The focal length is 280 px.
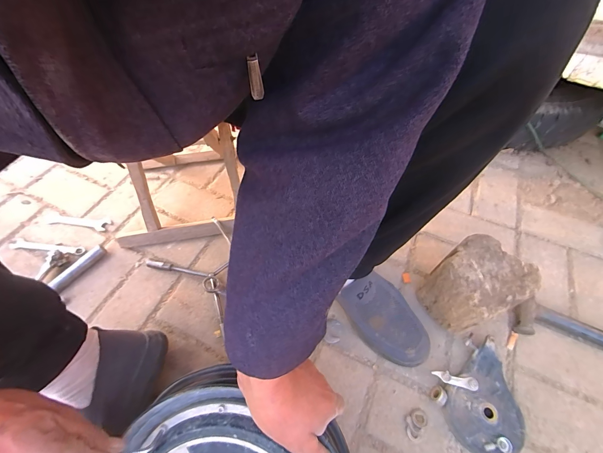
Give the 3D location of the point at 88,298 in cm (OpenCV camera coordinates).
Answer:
(-40.2, 13.7, 52.9)

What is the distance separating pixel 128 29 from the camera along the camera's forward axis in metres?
0.106

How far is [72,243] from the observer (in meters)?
0.605

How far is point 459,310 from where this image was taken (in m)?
0.427

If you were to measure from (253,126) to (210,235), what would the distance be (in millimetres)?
456

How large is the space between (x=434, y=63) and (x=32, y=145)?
195mm

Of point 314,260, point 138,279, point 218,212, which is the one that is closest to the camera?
point 314,260

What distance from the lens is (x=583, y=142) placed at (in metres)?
0.839

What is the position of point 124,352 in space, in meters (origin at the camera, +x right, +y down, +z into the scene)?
(-0.256, 0.182, 0.404)

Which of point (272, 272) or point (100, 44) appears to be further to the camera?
point (272, 272)

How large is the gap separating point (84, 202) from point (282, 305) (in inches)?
27.48

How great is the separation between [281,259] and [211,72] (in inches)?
4.58

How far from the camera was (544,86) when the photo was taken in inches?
7.21

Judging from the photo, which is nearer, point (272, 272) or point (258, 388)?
point (272, 272)

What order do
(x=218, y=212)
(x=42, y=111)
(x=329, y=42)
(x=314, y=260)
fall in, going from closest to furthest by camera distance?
1. (x=42, y=111)
2. (x=329, y=42)
3. (x=314, y=260)
4. (x=218, y=212)

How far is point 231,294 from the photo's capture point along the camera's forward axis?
23.7 cm

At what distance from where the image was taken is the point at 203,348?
48.6cm

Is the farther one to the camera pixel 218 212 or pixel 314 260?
pixel 218 212

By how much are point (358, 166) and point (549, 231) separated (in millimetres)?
724

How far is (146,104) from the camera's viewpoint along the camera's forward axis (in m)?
0.143

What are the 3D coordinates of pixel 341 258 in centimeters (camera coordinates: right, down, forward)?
(2.9, 2.4, 20.3)

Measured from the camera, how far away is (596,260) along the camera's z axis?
61.2 cm

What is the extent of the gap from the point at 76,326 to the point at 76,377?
0.197 feet
